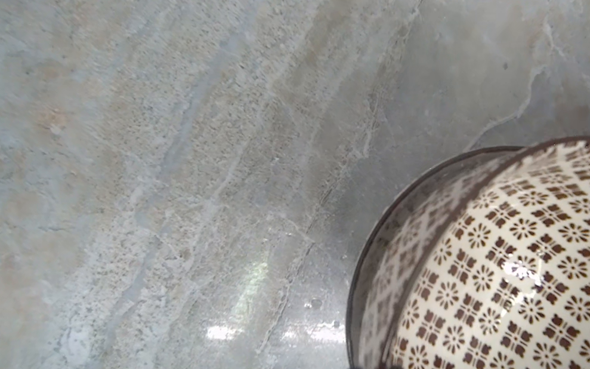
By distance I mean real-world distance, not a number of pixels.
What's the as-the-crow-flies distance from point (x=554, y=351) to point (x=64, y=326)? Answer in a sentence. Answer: The real-world distance between point (x=554, y=351) and point (x=64, y=326) is approximately 21.1 cm.
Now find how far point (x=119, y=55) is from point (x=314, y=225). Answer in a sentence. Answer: distance from point (x=314, y=225) to point (x=119, y=55) is roughly 11.1 cm
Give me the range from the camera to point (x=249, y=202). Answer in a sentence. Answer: From where the picture was taken, point (x=249, y=202) is about 19.5 cm away.
